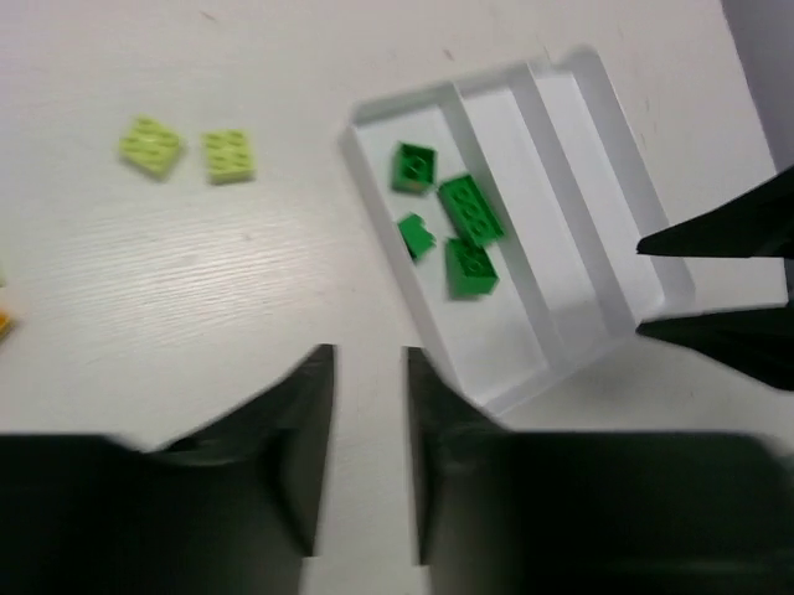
- To get the shallow white plastic tray at <539, 130> more centred, should the arm rotate the camera a bit left?
- no
- In standard image pixel coordinates, would the check x(the pale green lego at <230, 160>) > x(the dark green rectangular plastic brick at <467, 207>) pass?
- no
- If the gripper pushed the dark green rectangular plastic brick at <467, 207> sideways away from itself, which way would the dark green rectangular plastic brick at <467, 207> slide, right or left, from the camera's view?
- right
